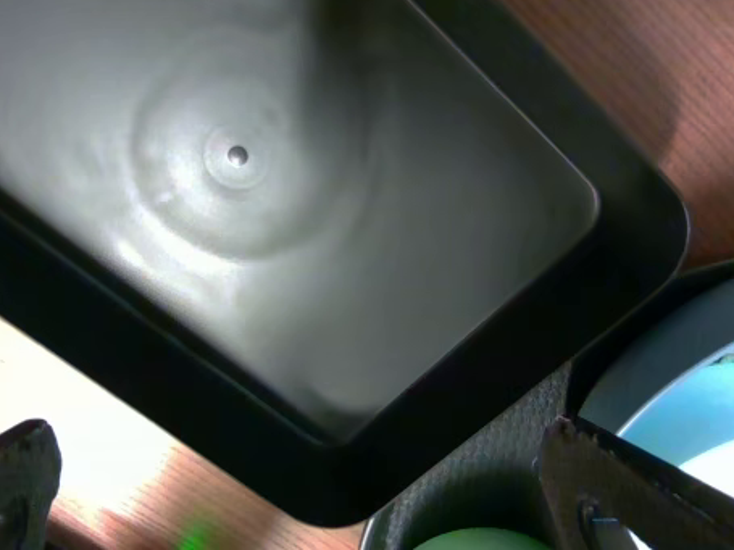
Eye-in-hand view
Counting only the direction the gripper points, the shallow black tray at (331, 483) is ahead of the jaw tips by 10 centimeters.
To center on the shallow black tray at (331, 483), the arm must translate right.
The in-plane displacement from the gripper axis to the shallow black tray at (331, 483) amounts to 1 centimeter to the right and 12 centimeters down.
